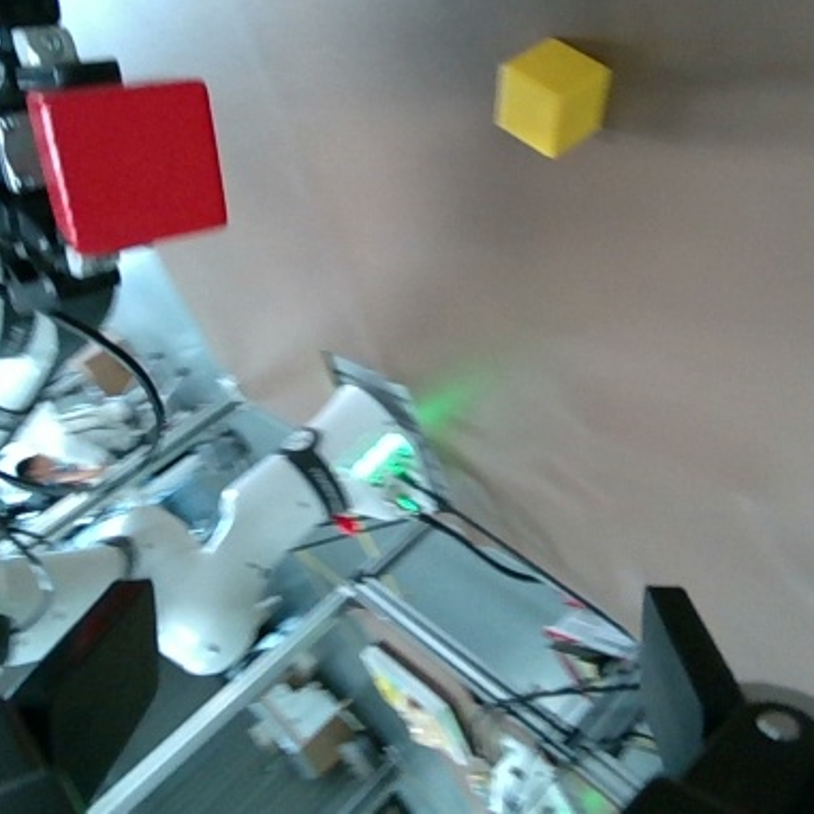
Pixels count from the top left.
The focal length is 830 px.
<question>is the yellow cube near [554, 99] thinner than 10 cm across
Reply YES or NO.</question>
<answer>YES</answer>
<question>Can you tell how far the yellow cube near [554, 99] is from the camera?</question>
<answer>0.507 m</answer>
